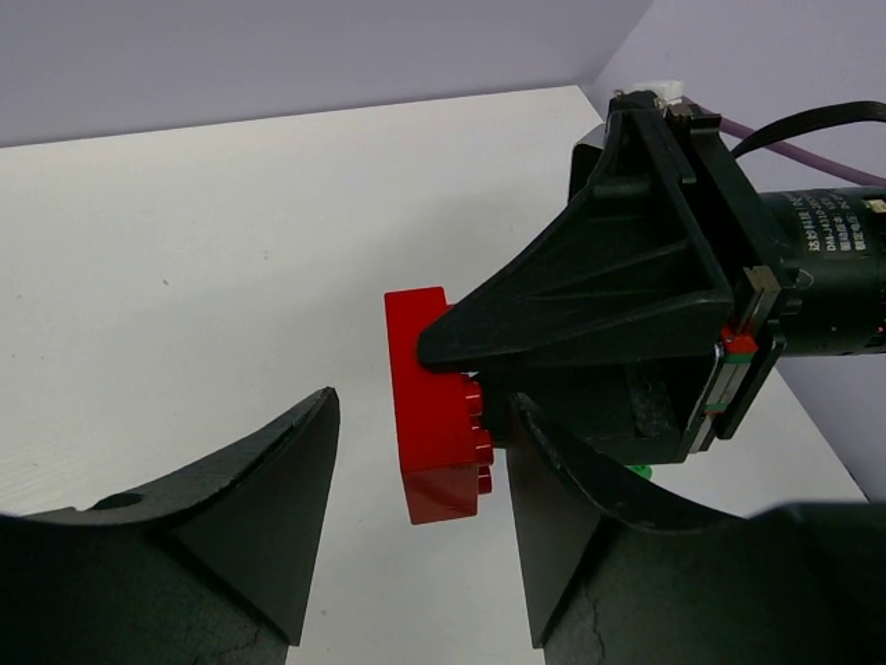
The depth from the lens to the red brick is 14 cm.
